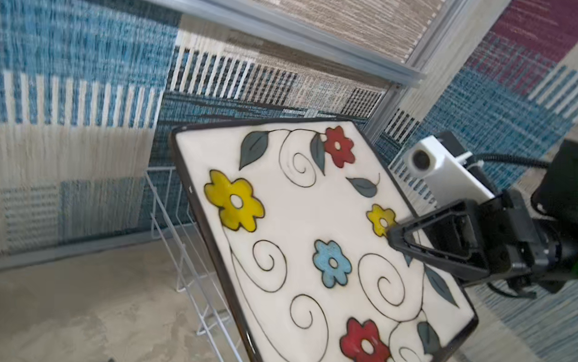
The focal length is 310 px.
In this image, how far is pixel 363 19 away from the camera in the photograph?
596mm

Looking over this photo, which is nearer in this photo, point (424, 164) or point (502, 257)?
point (502, 257)

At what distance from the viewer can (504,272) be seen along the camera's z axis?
0.272 meters

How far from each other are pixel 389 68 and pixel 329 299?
0.537 metres

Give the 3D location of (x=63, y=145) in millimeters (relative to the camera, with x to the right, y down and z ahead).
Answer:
(-301, -45, 377)

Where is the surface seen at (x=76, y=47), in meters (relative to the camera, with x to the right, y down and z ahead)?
(-0.239, -0.140, 0.328)

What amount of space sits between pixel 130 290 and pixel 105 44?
318 mm

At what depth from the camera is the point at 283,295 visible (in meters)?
0.195

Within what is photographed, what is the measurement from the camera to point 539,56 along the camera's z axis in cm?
65.2

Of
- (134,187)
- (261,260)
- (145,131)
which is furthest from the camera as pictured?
(134,187)

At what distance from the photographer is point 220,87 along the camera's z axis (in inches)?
19.18

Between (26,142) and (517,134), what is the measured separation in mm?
828

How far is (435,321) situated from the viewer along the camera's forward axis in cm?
25.8

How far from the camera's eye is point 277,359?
0.170 meters

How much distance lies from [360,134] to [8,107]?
0.389 meters

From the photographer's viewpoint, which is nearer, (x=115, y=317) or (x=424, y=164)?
(x=424, y=164)

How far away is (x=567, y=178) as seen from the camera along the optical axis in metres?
0.308

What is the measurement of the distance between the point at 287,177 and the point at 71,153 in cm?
33.0

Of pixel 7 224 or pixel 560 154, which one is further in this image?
pixel 7 224

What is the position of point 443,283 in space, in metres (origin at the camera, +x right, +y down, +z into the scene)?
(0.133, 0.086, 0.287)

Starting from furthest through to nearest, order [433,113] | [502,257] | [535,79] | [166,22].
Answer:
1. [433,113]
2. [535,79]
3. [166,22]
4. [502,257]

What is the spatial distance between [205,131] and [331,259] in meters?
0.129

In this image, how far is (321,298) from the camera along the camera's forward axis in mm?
210
